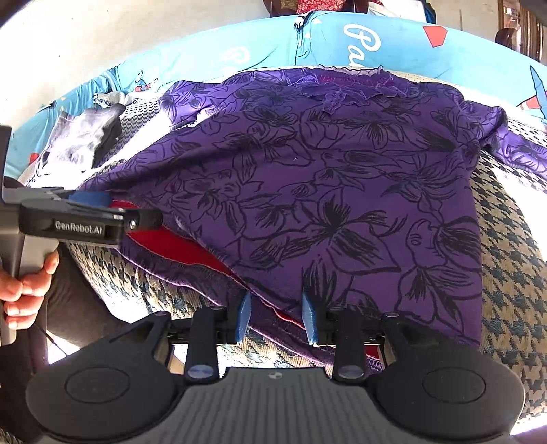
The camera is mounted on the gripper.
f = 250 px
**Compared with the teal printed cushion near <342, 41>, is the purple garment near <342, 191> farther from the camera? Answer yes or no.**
no

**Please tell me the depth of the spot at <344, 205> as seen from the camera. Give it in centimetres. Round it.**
approximately 20 cm

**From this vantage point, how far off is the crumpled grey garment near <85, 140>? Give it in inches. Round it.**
approximately 16 in

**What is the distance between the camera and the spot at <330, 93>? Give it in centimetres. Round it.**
approximately 36 cm

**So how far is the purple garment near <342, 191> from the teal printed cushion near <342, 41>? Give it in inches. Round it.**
approximately 18 in

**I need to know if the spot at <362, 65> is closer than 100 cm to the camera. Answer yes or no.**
yes

